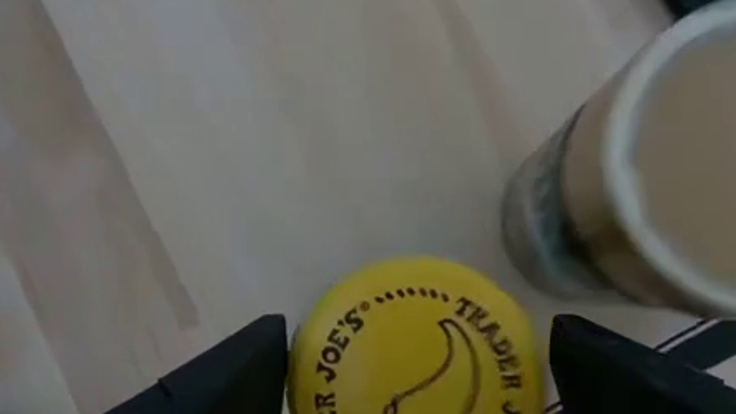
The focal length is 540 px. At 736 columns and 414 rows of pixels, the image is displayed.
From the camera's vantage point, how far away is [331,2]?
0.227 meters

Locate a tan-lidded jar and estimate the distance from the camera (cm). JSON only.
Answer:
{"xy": [730, 145], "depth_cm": 10.0}

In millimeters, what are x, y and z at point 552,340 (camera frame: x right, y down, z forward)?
(36, 26, 102)

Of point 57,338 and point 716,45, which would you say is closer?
point 716,45

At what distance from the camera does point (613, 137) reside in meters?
0.100

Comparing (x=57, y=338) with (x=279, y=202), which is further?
(x=57, y=338)

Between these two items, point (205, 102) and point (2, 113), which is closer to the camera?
point (205, 102)

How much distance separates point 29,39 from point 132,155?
241 millimetres

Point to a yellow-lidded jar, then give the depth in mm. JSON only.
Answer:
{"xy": [414, 388], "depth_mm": 83}

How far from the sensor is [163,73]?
0.224m

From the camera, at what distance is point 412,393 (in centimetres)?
8.3

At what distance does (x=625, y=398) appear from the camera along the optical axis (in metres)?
0.077

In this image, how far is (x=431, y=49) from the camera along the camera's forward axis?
223mm

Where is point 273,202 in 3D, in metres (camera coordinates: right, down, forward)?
(-0.038, -0.002, 0.214)

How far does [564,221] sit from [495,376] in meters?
0.052

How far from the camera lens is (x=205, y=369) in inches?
2.94

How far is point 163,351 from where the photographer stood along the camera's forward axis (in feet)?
1.151

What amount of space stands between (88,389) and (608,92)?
1.198 ft

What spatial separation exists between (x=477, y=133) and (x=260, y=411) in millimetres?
159
